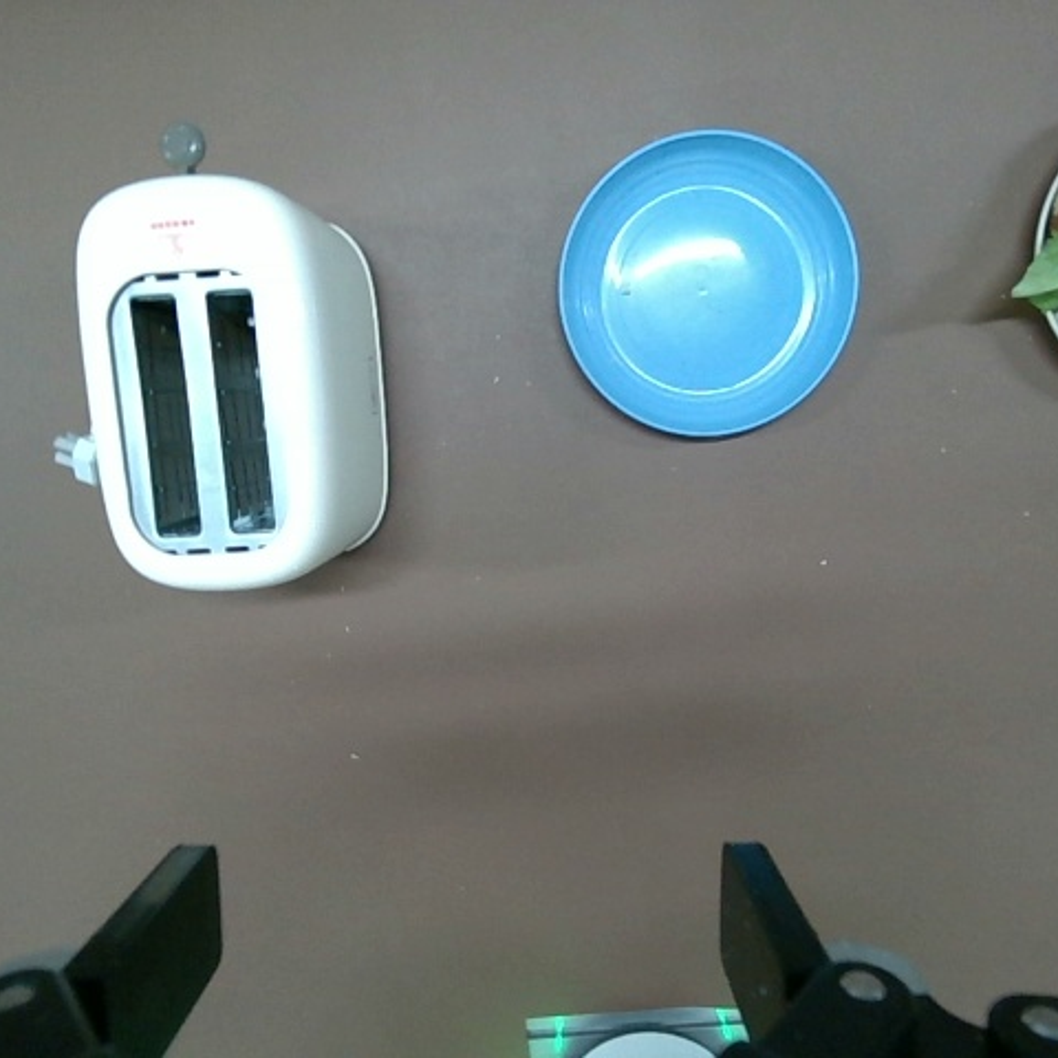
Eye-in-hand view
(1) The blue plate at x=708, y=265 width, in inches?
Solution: Best guess: 7.8 inches.
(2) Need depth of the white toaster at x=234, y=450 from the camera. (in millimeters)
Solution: Somewhere near 474 millimeters.
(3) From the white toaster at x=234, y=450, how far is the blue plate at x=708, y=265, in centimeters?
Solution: Looks like 33.4 centimeters.
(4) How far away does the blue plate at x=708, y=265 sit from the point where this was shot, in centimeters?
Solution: About 58.0 centimeters.
